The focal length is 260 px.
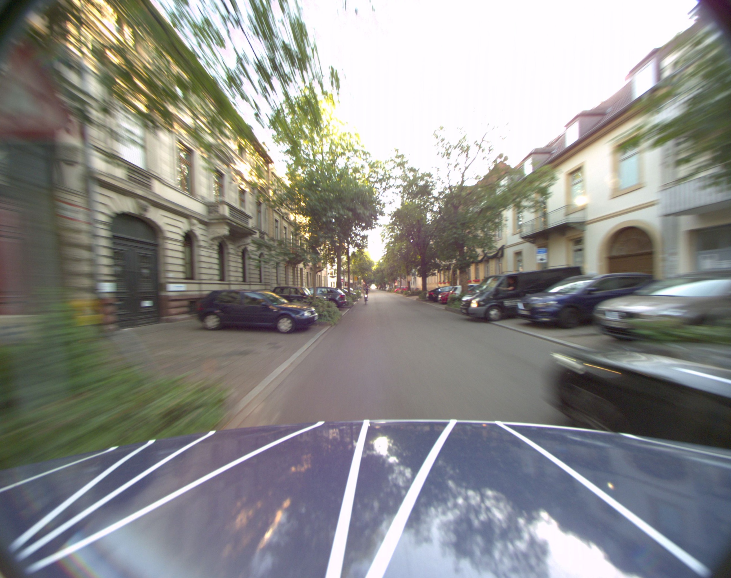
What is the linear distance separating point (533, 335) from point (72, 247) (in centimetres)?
1365

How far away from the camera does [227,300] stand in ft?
32.6

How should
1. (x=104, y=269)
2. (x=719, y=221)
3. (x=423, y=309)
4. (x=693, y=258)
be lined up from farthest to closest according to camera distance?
1. (x=423, y=309)
2. (x=693, y=258)
3. (x=719, y=221)
4. (x=104, y=269)

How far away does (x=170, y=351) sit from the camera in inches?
258

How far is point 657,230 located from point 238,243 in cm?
2001

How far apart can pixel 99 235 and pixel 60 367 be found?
8.14 metres

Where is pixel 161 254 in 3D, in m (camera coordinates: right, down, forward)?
(-8.21, -1.50, 10.26)

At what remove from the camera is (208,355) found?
251 inches

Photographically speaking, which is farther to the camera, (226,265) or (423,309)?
(423,309)

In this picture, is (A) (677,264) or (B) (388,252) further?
(B) (388,252)

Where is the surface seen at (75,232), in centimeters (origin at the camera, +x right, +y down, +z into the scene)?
(-801, -163, 706)

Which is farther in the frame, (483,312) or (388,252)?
(388,252)

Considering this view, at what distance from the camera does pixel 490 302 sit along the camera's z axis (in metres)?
10.5

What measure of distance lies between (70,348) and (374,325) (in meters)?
9.56

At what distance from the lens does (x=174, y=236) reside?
10.9 metres

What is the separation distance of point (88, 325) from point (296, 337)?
232 inches

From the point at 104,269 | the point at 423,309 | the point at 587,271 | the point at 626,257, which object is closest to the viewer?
the point at 104,269

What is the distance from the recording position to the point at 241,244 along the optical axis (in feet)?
50.4

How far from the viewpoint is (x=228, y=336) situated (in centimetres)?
867

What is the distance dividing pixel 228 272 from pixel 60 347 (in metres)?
13.8

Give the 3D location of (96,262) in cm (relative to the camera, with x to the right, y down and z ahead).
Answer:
(-809, -89, 768)

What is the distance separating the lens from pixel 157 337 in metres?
8.19

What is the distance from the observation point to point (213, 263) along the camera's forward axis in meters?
13.4
